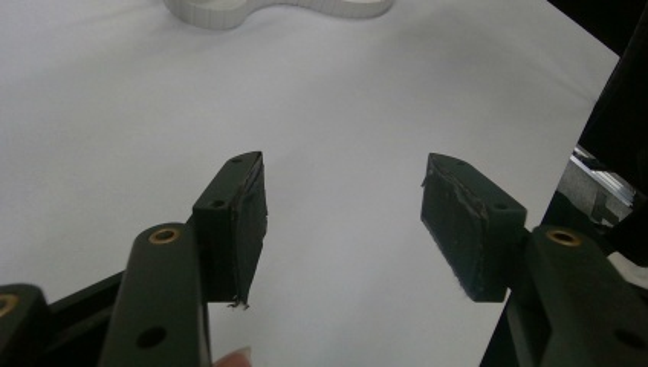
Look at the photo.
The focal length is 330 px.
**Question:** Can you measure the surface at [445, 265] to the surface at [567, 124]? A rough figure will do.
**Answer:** 24cm or so.

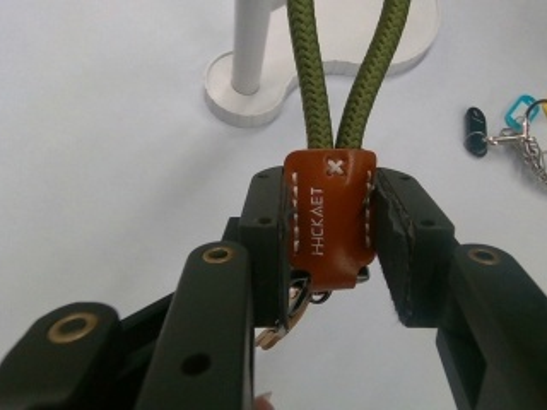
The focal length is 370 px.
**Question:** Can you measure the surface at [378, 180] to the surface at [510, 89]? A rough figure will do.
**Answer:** 31cm or so.

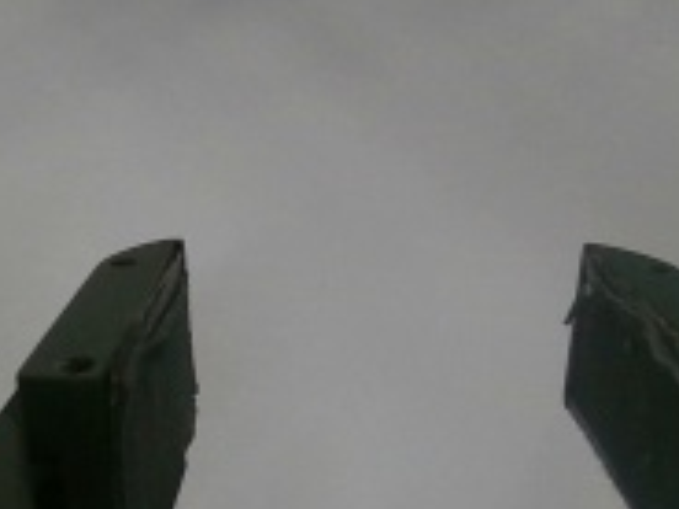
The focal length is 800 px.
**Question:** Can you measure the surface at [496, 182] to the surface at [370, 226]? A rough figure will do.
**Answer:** 5cm or so.

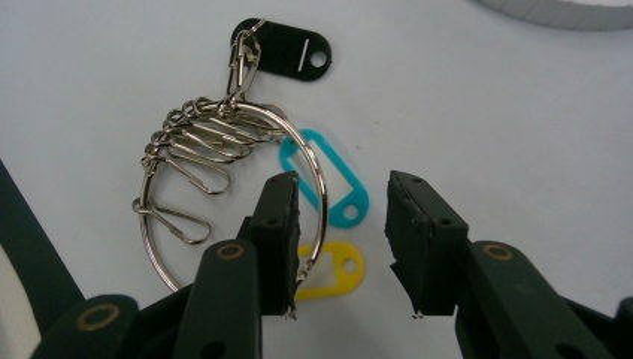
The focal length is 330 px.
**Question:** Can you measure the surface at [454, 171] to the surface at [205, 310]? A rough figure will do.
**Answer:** 12cm or so.

